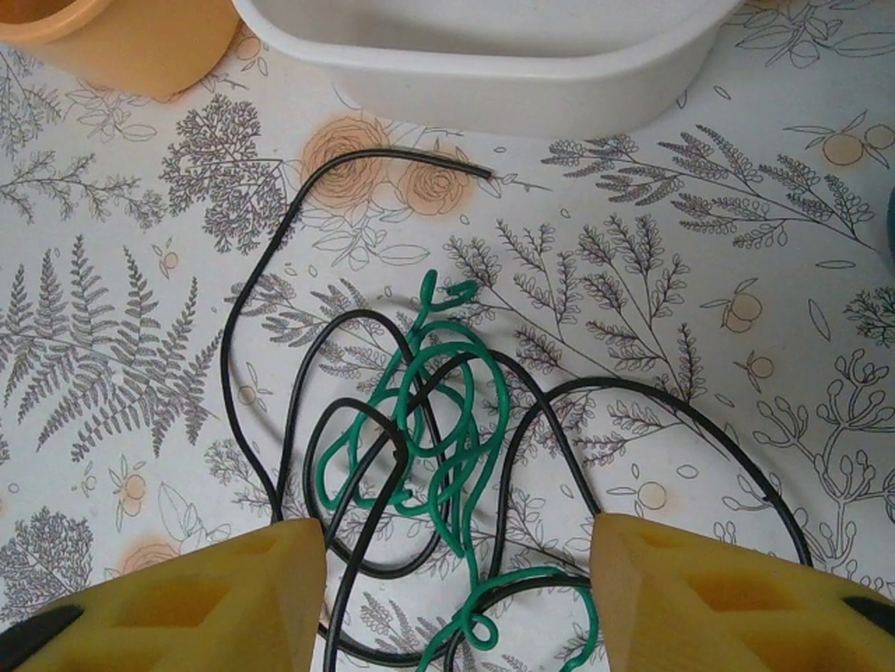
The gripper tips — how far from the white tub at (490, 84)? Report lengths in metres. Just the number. 0.119
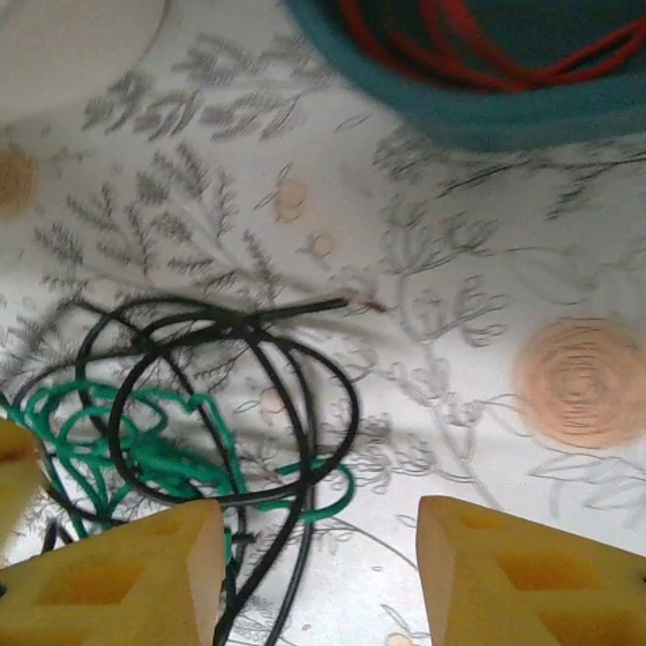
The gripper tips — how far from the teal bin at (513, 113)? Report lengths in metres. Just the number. 0.081
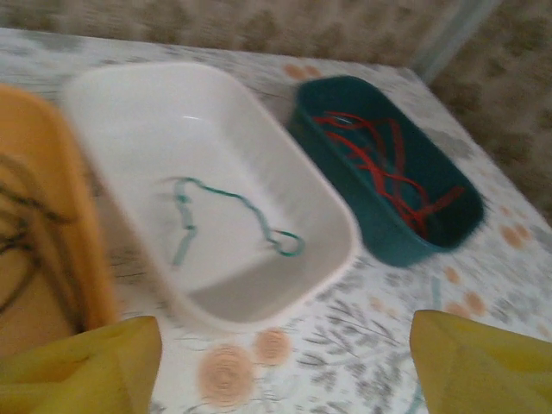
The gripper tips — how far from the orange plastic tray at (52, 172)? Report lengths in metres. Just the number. 0.242
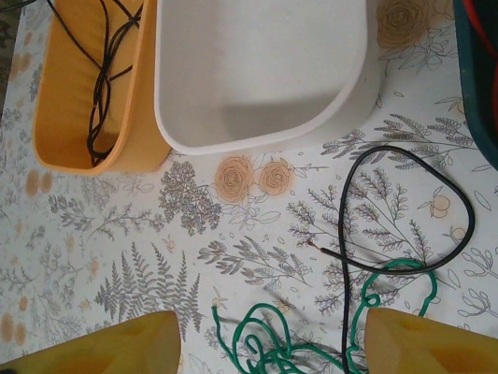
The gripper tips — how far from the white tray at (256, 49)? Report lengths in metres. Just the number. 0.262
